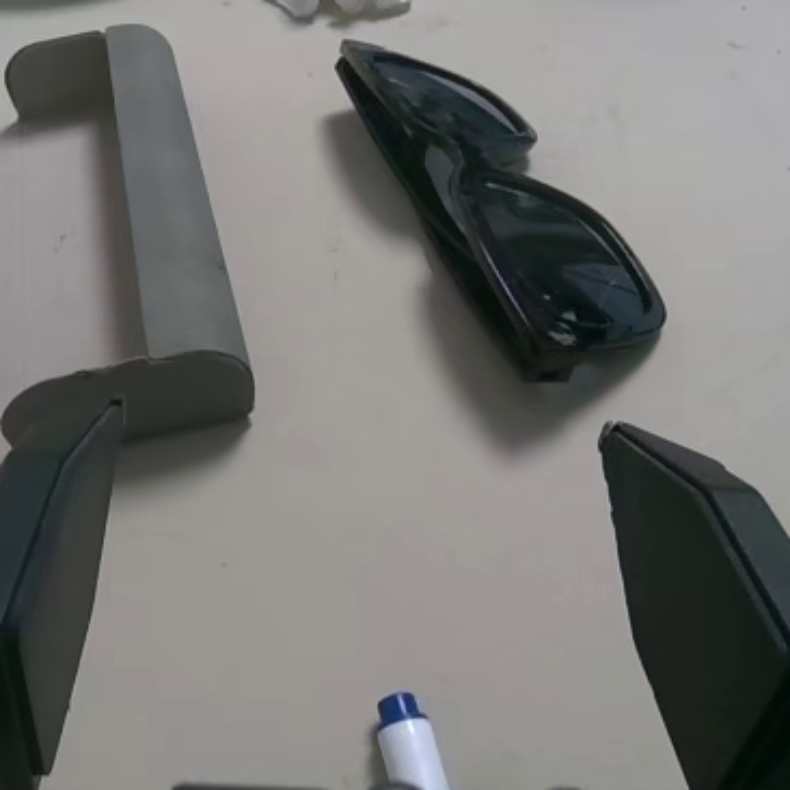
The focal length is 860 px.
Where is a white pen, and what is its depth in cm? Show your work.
Pixel: (404, 745)
Edge pixels: (381, 759), (437, 742)
Span in pixels = sqrt((437 - 381)^2 + (759 - 742)^2) = 59 px
Actual span: about 1.1 cm
Distance = focal length * actual span / span in pixels = 860 * 1.1 / 59 = 16.0 cm
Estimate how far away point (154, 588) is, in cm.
18.1
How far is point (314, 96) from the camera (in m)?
0.298
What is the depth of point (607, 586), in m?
0.173
